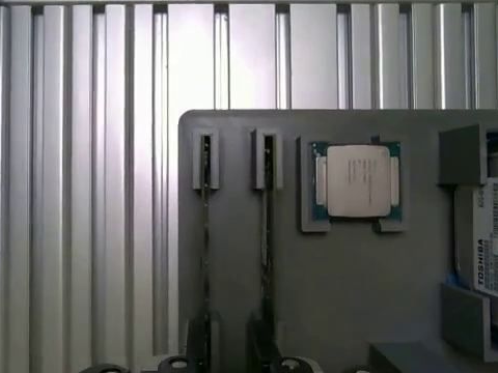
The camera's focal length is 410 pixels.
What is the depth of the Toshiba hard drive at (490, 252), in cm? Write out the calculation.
Actual size ≈ 6.3 cm
Edge pixels: (490, 177), (490, 295)
Size in pixels = 295 - 177 = 118 px
Distance from the camera = focal length * actual size / size in pixels = 410 * 6.3 / 118 = 21.9 cm
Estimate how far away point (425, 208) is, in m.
0.25
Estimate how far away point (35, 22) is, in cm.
27.1
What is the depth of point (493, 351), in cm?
21.2
